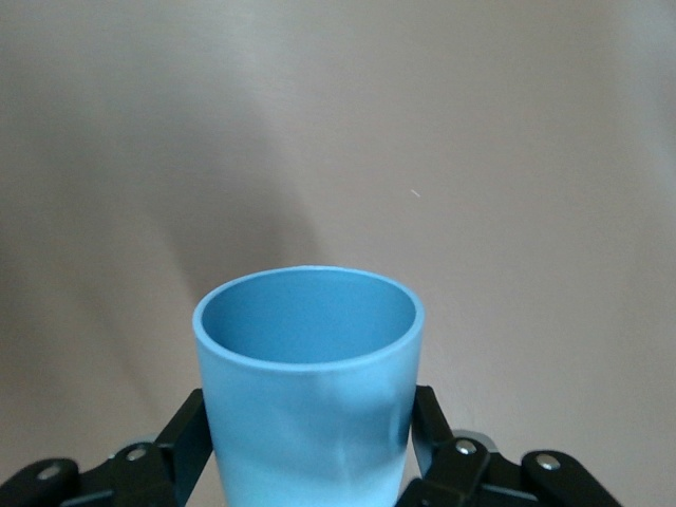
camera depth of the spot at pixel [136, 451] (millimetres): 112
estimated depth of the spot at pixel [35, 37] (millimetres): 272
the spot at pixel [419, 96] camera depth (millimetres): 293
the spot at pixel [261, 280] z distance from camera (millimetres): 167
